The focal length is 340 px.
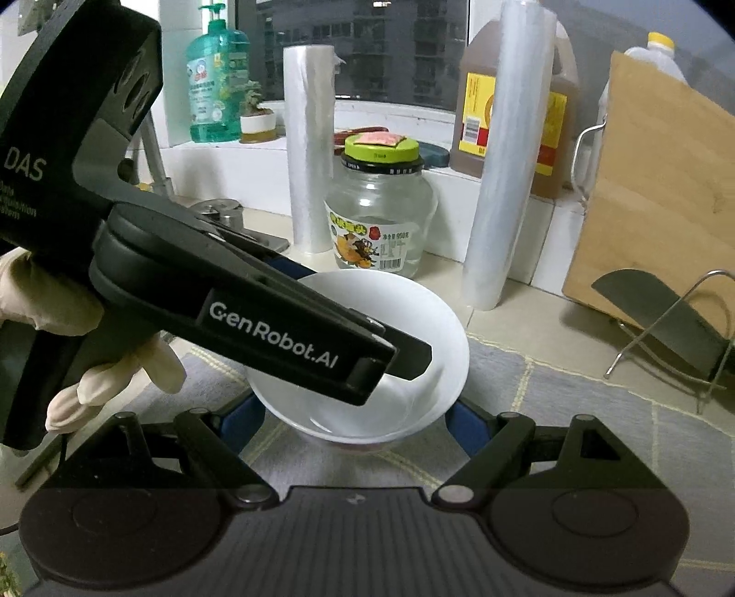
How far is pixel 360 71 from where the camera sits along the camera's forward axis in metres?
0.435

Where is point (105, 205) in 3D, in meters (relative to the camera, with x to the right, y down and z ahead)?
(-0.063, -0.028, 0.065)

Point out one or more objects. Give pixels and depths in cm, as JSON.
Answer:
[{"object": "soap bottle", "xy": [216, 78], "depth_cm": 43.2}]

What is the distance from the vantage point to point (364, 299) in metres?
0.188

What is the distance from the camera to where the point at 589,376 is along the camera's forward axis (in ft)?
0.856

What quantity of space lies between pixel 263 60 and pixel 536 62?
0.506m

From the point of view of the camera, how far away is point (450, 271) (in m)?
0.387

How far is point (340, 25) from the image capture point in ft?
1.314

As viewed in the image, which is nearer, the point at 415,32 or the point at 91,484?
the point at 91,484

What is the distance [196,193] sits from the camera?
56.0cm

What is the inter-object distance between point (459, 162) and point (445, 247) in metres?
0.106

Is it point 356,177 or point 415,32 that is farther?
point 415,32

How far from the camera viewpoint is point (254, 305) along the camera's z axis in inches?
2.72

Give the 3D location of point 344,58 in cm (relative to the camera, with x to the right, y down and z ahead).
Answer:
(-2.1, -41.0, 43.3)

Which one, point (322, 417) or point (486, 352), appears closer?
point (322, 417)

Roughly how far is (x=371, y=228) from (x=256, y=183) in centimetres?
28.4

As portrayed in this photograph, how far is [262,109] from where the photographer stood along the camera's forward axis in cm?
46.7

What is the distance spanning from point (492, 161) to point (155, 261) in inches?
10.63
